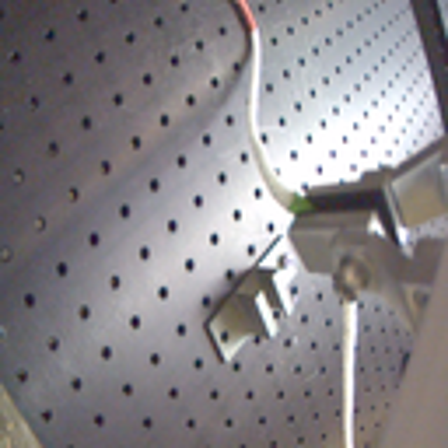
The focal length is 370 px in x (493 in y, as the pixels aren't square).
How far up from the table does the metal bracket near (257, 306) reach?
30 millimeters.
